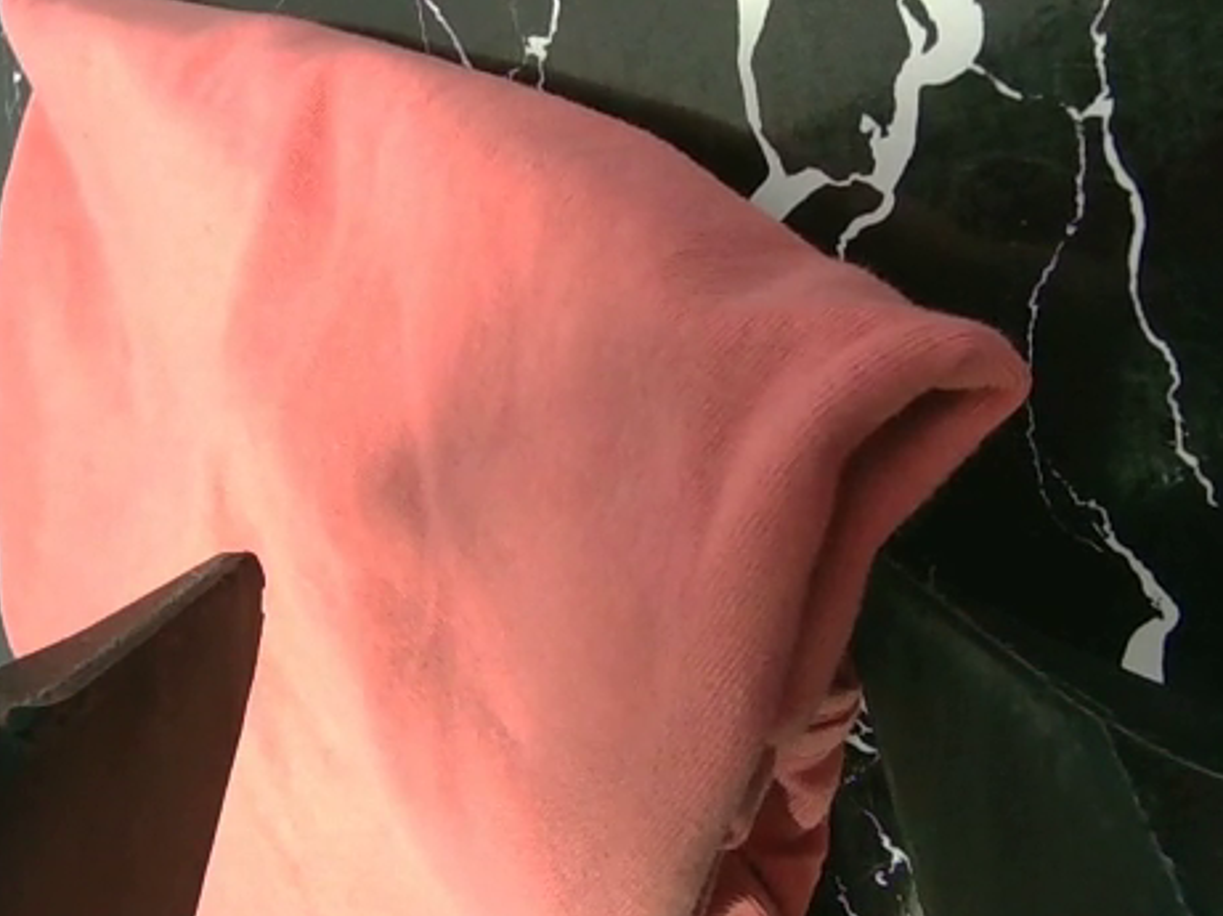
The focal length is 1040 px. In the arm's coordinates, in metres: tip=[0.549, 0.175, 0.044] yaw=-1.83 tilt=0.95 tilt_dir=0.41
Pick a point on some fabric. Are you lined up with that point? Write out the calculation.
Fabric: pixel (563, 447)
Where the gripper would land if lowered straight down: (552, 582)
Error right in the image ≈ 0.003 m
Error up in the image ≈ 0.020 m
Image right, in the arm's axes = (cos(yaw), sin(yaw)) = (cos(-1.83), sin(-1.83)) = (-0.256, -0.967)
Image up, in the arm's axes = (-sin(yaw), cos(yaw)) = (0.967, -0.256)
Move = error right * image right + error up * image up = 0.003 * (-0.256, -0.967) + 0.020 * (0.967, -0.256) = (0.019, -0.008) m
Goal = tip + move = (0.549, 0.175) + (0.019, -0.008) = (0.568, 0.167) m
Length of the move = sqrt(0.019^2 + (-0.008)^2) = 0.021 m
Lined up (within 0.02 m)? 0.021 >= 0.02, so no
